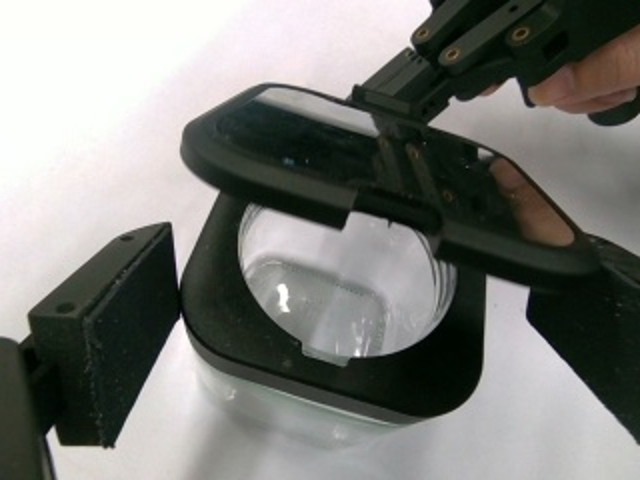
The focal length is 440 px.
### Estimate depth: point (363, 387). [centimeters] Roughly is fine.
9 cm

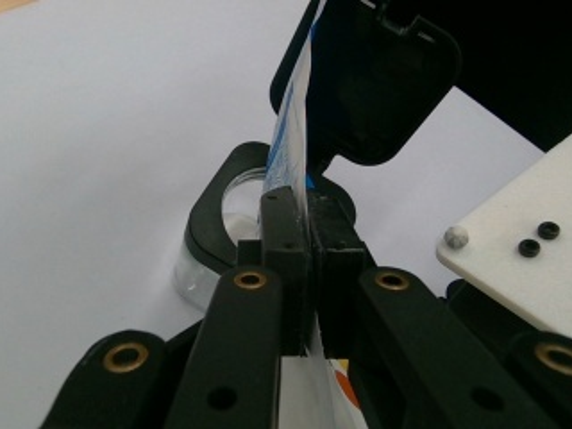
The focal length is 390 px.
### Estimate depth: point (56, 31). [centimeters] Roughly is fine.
30 cm

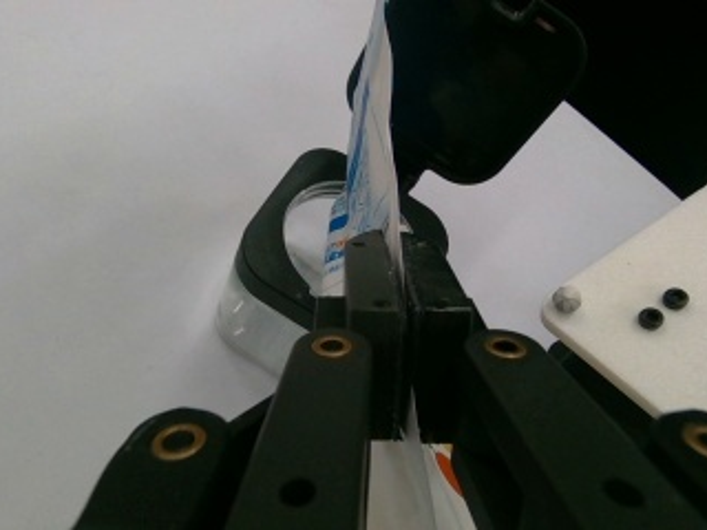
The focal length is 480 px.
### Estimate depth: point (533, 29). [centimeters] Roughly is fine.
17 cm

